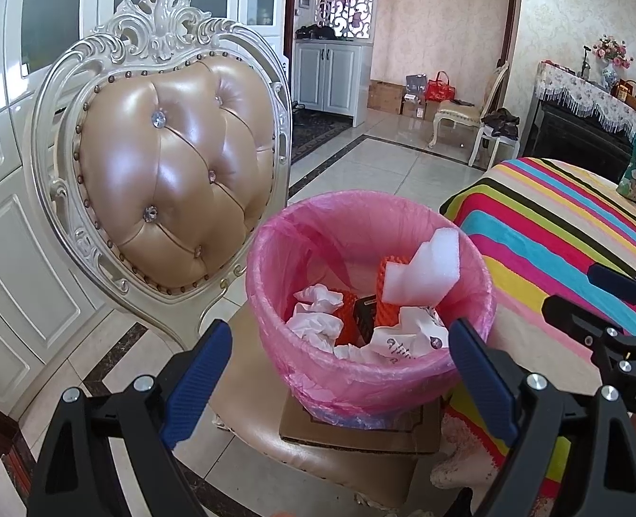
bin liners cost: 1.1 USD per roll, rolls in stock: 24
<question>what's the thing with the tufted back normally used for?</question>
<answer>sitting on</answer>
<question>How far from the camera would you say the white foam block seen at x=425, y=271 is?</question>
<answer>27.0 cm.</answer>
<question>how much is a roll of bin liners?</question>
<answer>A roll of bin liners costs 1.1 USD.</answer>
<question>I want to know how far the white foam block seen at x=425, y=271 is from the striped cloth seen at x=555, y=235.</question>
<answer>32.1 cm.</answer>
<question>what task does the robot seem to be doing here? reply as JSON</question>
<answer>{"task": "handling a lined trash bin or the waste in it"}</answer>
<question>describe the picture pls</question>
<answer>Black gripper jaws with blue pads are held open around a pink-lined bin of trash on a tufted chair, next to a table with a striped cloth in a tiled room.</answer>
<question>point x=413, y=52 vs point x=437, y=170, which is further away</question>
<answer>Point x=413, y=52.</answer>
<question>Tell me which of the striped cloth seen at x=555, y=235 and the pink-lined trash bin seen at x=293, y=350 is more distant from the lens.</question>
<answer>The striped cloth.</answer>
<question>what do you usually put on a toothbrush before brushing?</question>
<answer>toothpaste</answer>
